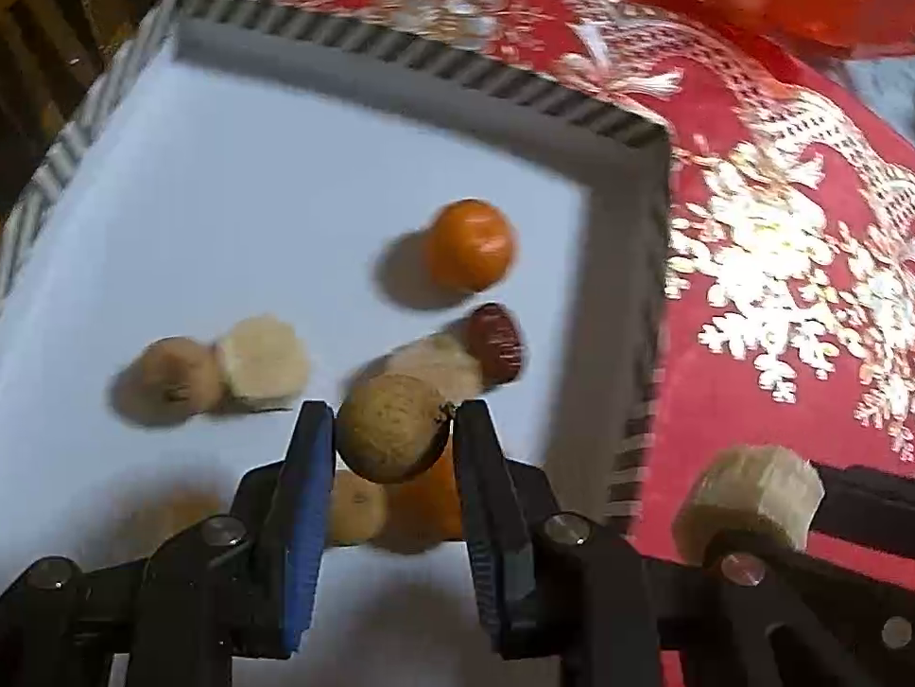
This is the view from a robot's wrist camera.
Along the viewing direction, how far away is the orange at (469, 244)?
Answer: I'd say 0.194 metres.
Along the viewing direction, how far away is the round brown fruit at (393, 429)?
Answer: I'd say 0.113 metres.
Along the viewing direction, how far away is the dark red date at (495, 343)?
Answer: I'd say 0.193 metres.
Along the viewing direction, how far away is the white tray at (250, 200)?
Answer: I'd say 0.221 metres.
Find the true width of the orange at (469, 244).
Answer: It's about 0.033 metres across.
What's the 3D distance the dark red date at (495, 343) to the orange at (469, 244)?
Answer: approx 0.035 metres
